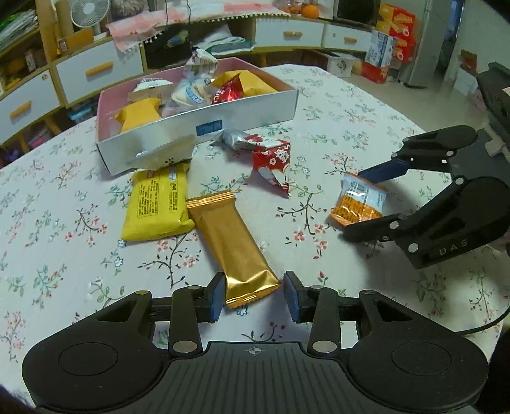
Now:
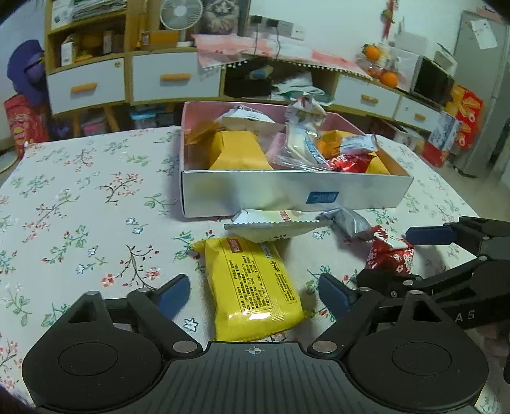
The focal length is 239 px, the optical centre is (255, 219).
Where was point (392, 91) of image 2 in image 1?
[315, 22]
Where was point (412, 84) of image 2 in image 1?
[334, 11]
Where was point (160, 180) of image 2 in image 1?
[93, 158]
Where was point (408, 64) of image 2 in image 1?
out of view
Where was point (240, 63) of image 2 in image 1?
[155, 36]
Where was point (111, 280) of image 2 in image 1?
[70, 236]
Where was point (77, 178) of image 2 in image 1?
[35, 182]
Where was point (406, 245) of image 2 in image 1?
[281, 143]
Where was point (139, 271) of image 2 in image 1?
[87, 222]
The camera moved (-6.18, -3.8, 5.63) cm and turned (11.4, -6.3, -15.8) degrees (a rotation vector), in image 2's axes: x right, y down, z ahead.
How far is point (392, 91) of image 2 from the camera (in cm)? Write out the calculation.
Same point in image 1: (315, 22)
Lens distortion: too large to triangulate
Depth ≈ 103.1 cm
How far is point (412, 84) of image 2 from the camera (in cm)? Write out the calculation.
Same point in image 1: (334, 11)
Lens distortion: too large to triangulate
Depth ≈ 97.6 cm
